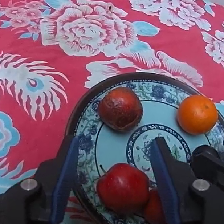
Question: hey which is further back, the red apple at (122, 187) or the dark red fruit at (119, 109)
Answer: The dark red fruit.

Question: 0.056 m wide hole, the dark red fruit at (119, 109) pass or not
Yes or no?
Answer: Yes.

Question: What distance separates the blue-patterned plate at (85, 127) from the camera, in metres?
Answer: 0.16 m.

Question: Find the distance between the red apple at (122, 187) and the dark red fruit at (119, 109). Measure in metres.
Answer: 0.06 m.

